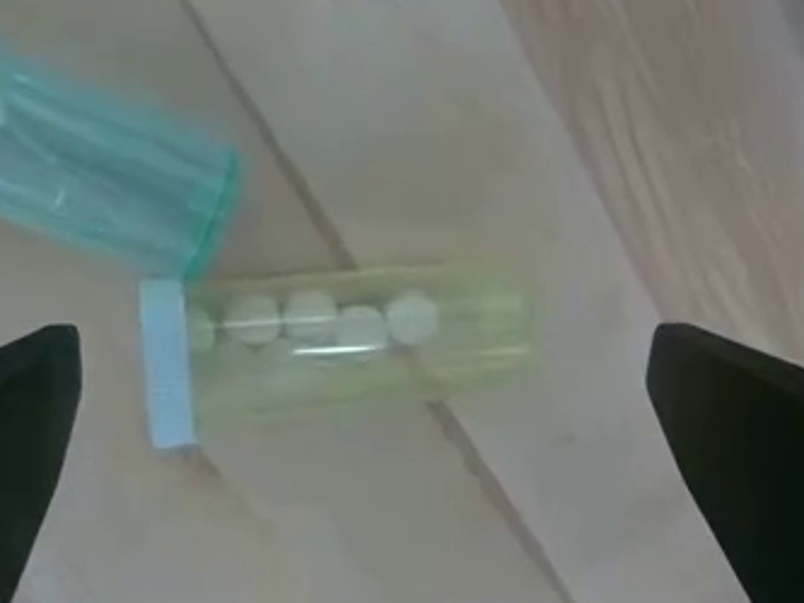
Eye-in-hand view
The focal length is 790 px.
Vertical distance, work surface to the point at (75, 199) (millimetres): 16
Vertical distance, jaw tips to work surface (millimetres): 33
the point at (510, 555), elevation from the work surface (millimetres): 0
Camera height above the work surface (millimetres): 131
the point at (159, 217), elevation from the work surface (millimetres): 17
